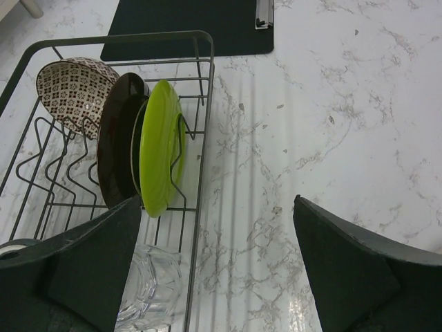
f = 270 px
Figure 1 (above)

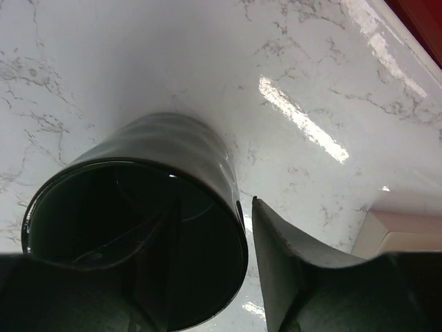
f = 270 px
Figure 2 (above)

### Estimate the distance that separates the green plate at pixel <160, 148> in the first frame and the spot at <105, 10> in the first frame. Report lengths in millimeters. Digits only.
455

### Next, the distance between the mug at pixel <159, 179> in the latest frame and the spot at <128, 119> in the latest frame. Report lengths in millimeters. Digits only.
44

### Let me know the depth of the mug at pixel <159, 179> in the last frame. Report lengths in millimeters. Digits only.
184

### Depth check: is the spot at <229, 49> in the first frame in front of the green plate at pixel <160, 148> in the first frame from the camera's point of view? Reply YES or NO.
NO.

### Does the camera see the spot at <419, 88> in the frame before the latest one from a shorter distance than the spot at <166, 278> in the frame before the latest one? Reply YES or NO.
NO.

